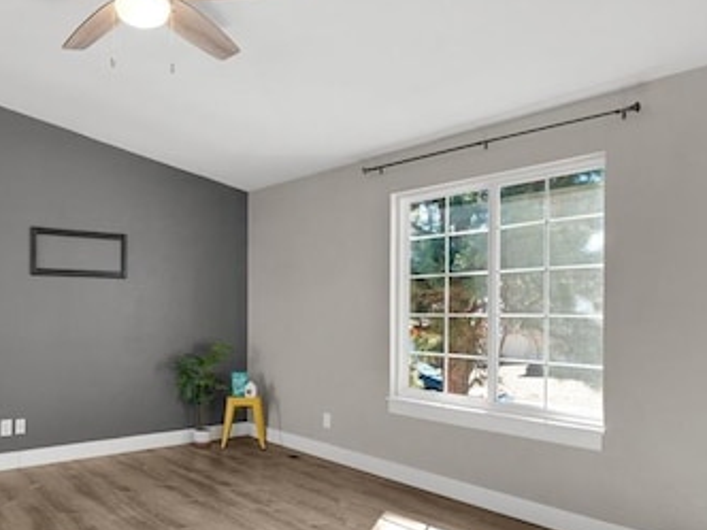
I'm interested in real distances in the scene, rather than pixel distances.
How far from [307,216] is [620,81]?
109 inches

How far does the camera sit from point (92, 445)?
4.95 metres

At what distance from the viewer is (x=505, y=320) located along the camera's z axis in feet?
13.9

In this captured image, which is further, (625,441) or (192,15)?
(625,441)

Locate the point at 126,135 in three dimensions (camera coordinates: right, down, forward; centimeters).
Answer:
(-193, -110, 511)

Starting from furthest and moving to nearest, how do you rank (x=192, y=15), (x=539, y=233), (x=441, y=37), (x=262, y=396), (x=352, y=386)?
(x=262, y=396), (x=352, y=386), (x=539, y=233), (x=441, y=37), (x=192, y=15)

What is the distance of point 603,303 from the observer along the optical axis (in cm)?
371

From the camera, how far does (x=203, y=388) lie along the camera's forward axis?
5591mm

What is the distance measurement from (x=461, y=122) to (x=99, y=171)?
121 inches

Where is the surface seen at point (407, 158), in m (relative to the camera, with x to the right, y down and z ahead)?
(0.36, -0.77, 4.81)

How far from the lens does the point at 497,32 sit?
3264 mm

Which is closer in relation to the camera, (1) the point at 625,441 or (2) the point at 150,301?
(1) the point at 625,441

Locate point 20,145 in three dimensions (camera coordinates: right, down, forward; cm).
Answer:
(-275, -99, 482)

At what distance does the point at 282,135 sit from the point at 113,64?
4.40ft

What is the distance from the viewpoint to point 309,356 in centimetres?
552

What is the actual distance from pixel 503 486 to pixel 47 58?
4036mm

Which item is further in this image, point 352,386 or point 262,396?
point 262,396

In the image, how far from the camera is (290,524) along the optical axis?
3.58 m

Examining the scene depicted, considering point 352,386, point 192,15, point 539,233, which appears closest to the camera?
point 192,15

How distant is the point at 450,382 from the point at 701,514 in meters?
1.69

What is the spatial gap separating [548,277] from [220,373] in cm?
332

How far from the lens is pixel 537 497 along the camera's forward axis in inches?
151

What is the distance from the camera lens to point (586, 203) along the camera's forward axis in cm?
391
